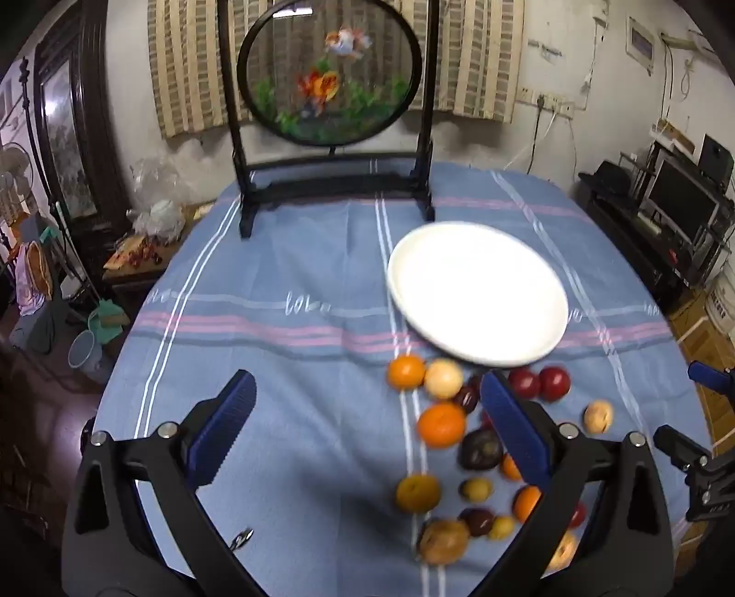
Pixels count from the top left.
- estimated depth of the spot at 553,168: 105.8 cm
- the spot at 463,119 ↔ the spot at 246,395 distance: 122.1 cm
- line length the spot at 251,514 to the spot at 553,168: 155.9 cm
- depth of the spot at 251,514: 18.0 cm
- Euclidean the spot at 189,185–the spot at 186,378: 121.9 cm
